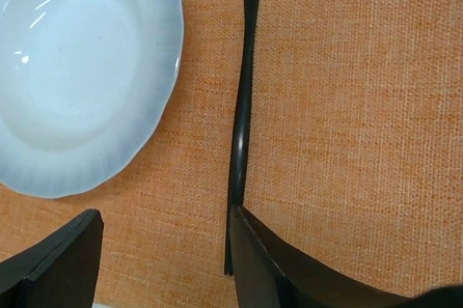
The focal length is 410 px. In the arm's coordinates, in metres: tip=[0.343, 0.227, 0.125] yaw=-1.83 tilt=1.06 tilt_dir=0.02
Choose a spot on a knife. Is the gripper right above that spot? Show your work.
Knife: at (245, 67)
Spot straight below the gripper: (244, 214)
Offset right in the image ≈ 0.005 m
Offset up in the image ≈ 0.081 m
Image right, in the arm's axes = (cos(yaw), sin(yaw)) = (cos(-1.83), sin(-1.83)) = (-0.256, -0.967)
Image up, in the arm's axes = (-sin(yaw), cos(yaw)) = (0.967, -0.256)
Move = offset right × image right + offset up × image up = 0.005 × (-0.256, -0.967) + 0.081 × (0.967, -0.256) = (0.077, -0.026) m
Target = tip + move = (0.343, 0.227) + (0.077, -0.026) = (0.420, 0.201) m
Distance to move = √(0.077² + (-0.026)²) = 0.081 m
Lined up (within 0.02 m)? 0.081 ≥ 0.02, so no
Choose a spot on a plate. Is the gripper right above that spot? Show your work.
Plate: at (69, 47)
Spot straight below the gripper: (244, 214)
Offset right in the image ≈ -0.115 m
Offset up in the image ≈ 0.114 m
Image right, in the arm's axes = (cos(yaw), sin(yaw)) = (cos(-1.83), sin(-1.83)) = (-0.256, -0.967)
Image up, in the arm's axes = (-sin(yaw), cos(yaw)) = (0.967, -0.256)
Move = offset right × image right + offset up × image up = -0.115 × (-0.256, -0.967) + 0.114 × (0.967, -0.256) = (0.140, 0.082) m
Target = tip + move = (0.343, 0.227) + (0.140, 0.082) = (0.483, 0.309) m
Distance to move = √(0.140² + 0.082²) = 0.162 m
Lined up (within 0.02 m)? 0.162 ≥ 0.02, so no
